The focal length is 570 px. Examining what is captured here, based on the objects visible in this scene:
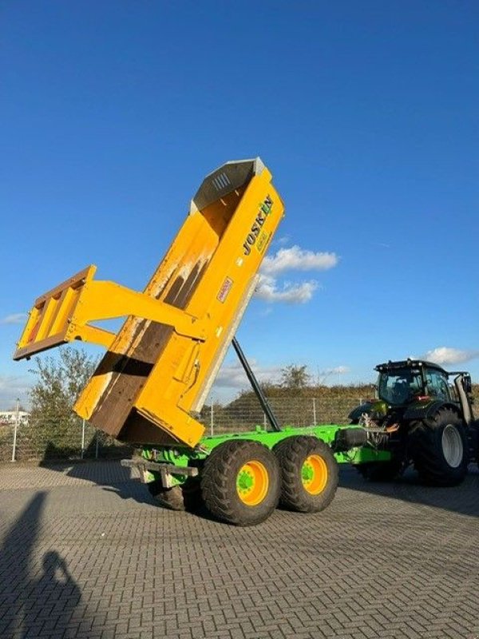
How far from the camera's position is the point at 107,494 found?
11.1m

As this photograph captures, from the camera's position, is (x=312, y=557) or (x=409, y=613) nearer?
(x=409, y=613)

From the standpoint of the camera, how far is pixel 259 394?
31.5ft

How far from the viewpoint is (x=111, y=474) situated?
14.9 m

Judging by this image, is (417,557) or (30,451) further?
(30,451)

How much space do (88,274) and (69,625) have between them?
11.3ft

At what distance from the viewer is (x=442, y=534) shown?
22.1 feet

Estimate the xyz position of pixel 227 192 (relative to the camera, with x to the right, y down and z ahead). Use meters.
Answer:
(-0.18, -1.93, 8.72)

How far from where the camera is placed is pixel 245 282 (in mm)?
8195

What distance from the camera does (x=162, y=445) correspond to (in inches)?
308

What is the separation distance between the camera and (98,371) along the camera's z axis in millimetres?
8156

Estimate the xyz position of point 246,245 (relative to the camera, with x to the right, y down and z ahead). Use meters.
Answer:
(0.10, -1.05, 8.13)

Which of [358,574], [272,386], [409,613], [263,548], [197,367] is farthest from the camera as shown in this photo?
[272,386]

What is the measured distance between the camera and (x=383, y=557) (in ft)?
19.1

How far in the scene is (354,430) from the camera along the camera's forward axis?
31.2ft

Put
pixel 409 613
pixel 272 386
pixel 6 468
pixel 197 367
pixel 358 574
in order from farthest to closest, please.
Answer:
pixel 272 386, pixel 6 468, pixel 197 367, pixel 358 574, pixel 409 613

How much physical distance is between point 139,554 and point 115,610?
1801 mm

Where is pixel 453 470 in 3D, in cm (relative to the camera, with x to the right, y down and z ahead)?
(386, 274, 1032)

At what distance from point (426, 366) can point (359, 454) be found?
102 inches

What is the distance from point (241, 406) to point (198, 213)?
40.7 feet

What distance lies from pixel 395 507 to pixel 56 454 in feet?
39.7

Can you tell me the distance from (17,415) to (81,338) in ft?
40.5

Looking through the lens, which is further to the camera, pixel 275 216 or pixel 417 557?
pixel 275 216
